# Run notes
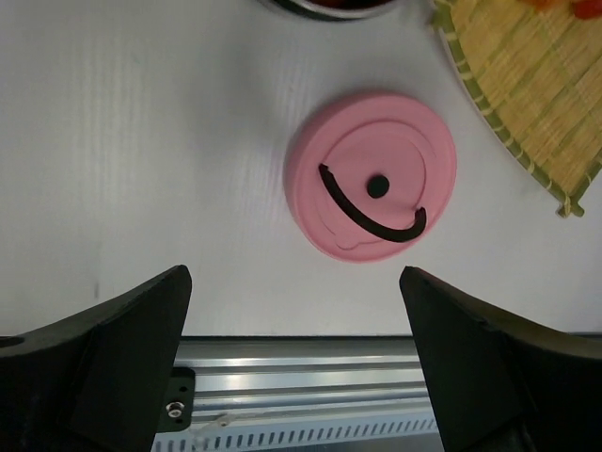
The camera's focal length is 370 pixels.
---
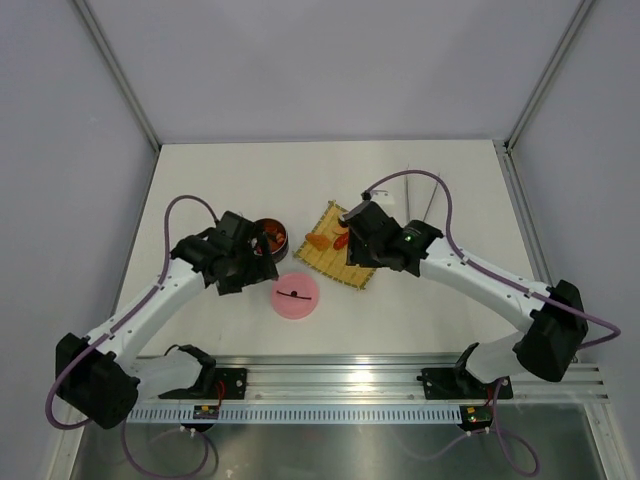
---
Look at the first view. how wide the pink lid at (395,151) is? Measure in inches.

5.0

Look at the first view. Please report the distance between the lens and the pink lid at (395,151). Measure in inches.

9.7

